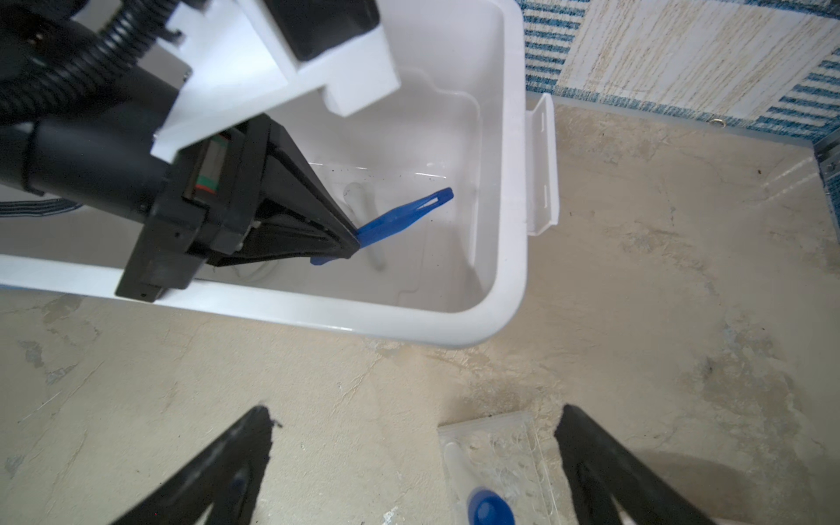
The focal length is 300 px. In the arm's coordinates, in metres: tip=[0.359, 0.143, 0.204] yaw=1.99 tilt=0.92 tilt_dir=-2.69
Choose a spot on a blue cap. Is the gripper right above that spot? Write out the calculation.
Blue cap: at (489, 507)
Spot straight below the gripper: (420, 417)
Error right in the picture ~ 0.027 m
Error up in the picture ~ -0.024 m
Picture right, in the arm's axes = (cos(yaw), sin(yaw)) = (cos(1.99), sin(1.99)) = (-0.407, 0.913)
Picture up, in the arm's axes = (-sin(yaw), cos(yaw)) = (-0.913, -0.407)
Move = error right * picture right + error up * picture up = 0.027 * (-0.407, 0.913) + (-0.024) * (-0.913, -0.407) = (0.011, 0.034) m
New position = tip + move = (0.359, 0.143) + (0.011, 0.034) = (0.370, 0.177) m
Distance to move = sqrt(0.011**2 + 0.034**2) = 0.036 m
Lined up (within 0.02 m)? 0.036 >= 0.02, so no
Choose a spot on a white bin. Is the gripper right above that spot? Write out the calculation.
White bin: at (408, 328)
Spot straight below the gripper: (420, 417)
Error right in the picture ~ -0.001 m
Error up in the picture ~ 0.034 m
Picture right, in the arm's axes = (cos(yaw), sin(yaw)) = (cos(1.99), sin(1.99)) = (-0.407, 0.913)
Picture up, in the arm's axes = (-sin(yaw), cos(yaw)) = (-0.913, -0.407)
Move = error right * picture right + error up * picture up = -0.001 * (-0.407, 0.913) + 0.034 * (-0.913, -0.407) = (-0.031, -0.015) m
New position = tip + move = (0.359, 0.143) + (-0.031, -0.015) = (0.328, 0.128) m
Distance to move = sqrt((-0.031)**2 + (-0.015)**2) = 0.034 m
Lined up (within 0.02 m)? 0.034 >= 0.02, so no
